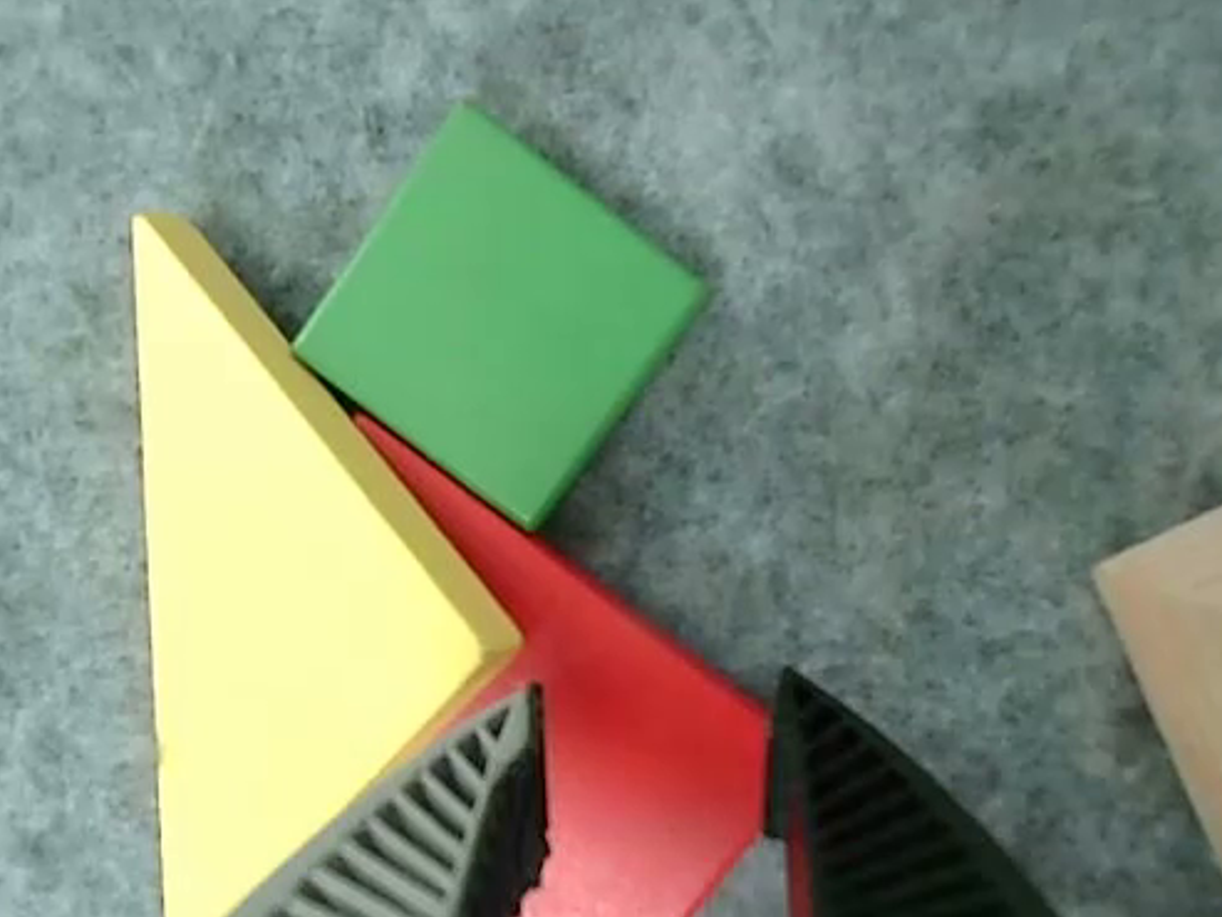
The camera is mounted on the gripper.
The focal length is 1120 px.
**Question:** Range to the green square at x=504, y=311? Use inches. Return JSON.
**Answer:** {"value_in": 5.0}

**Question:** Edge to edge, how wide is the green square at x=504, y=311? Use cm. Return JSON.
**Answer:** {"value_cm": 3.6}

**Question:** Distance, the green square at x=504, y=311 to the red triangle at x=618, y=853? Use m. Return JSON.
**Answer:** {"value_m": 0.065}

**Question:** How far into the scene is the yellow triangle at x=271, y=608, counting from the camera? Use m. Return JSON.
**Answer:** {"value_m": 0.129}

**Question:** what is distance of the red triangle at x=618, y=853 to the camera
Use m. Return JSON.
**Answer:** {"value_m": 0.133}

